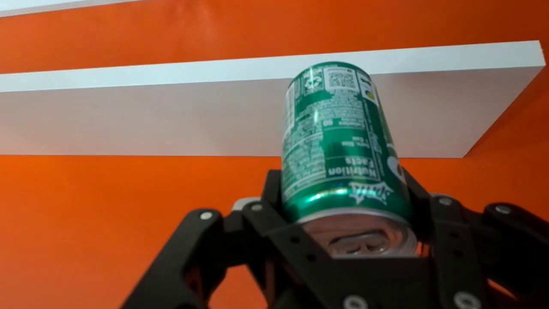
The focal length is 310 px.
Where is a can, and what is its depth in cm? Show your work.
Position in the image: (339, 132)
Edge pixels: (281, 171), (396, 155)
Span in pixels = √((396 − 281)² + (171 − 155)²) = 116 px
True span ≈ 5.1 cm
Distance = focal length × true span / span in pixels = 310 × 5.1 / 116 = 13.6 cm
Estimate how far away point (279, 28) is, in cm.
61.6
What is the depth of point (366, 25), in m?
0.58
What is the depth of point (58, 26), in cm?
76.0
